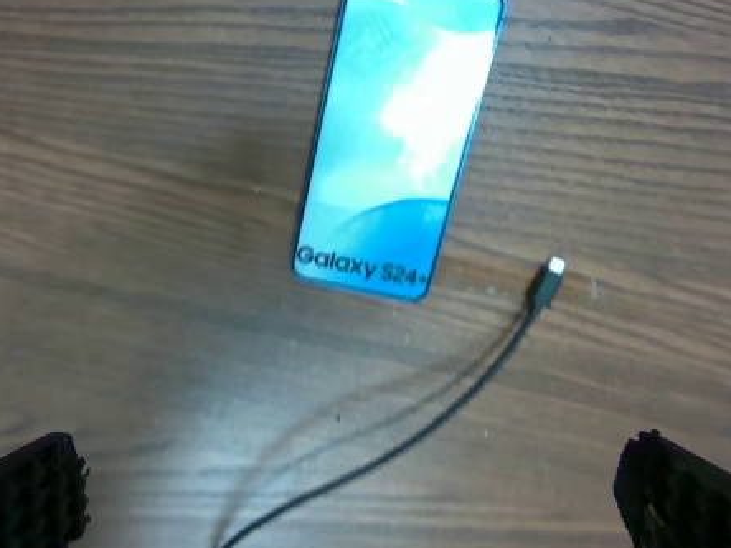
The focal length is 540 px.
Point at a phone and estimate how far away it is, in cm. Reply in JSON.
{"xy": [418, 27], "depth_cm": 25.0}
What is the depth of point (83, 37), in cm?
25.7
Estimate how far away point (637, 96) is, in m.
0.270
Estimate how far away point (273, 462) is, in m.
0.326
